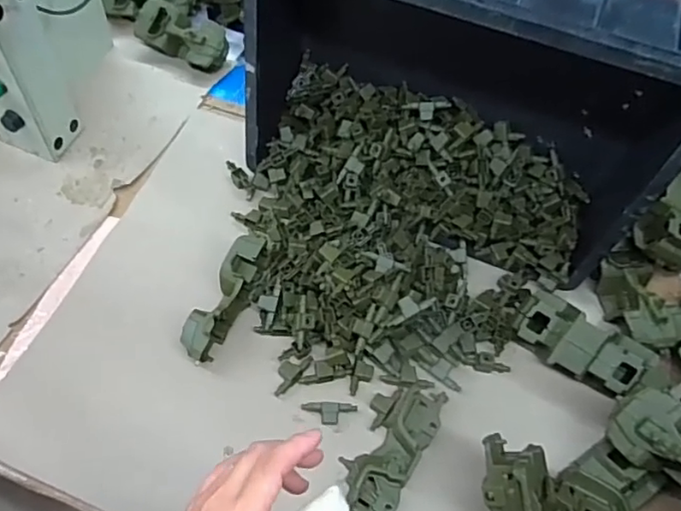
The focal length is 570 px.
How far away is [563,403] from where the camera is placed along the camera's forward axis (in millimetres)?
762

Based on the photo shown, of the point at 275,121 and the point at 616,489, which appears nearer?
the point at 616,489

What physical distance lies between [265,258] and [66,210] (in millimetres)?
335

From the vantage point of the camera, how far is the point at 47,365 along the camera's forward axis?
711mm

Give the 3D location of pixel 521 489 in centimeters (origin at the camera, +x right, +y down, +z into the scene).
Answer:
(17.3, 22.6, 55.9)

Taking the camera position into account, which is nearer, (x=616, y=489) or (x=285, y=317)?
(x=616, y=489)

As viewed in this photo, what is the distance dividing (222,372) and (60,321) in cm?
23.6

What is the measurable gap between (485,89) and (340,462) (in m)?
0.578

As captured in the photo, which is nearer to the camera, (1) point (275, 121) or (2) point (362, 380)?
(2) point (362, 380)

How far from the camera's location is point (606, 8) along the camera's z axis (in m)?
0.643

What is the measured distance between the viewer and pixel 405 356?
747mm

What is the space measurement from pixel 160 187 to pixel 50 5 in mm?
345

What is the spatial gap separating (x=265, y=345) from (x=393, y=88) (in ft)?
1.419

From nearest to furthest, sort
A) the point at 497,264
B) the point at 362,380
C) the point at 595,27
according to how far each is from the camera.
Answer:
1. the point at 595,27
2. the point at 362,380
3. the point at 497,264

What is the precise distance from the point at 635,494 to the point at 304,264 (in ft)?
1.553

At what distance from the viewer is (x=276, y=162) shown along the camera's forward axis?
88.1cm

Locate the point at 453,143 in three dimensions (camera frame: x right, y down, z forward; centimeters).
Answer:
(16.1, -16.2, 85.3)

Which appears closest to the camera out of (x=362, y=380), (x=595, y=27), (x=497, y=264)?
(x=595, y=27)

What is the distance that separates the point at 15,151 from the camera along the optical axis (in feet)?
2.991

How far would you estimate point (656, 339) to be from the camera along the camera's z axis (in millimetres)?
774

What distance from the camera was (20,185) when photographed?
34.67 inches

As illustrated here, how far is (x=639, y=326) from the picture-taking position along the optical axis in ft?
2.565

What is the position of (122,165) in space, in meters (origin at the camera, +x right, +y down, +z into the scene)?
(-0.354, -0.146, 0.904)
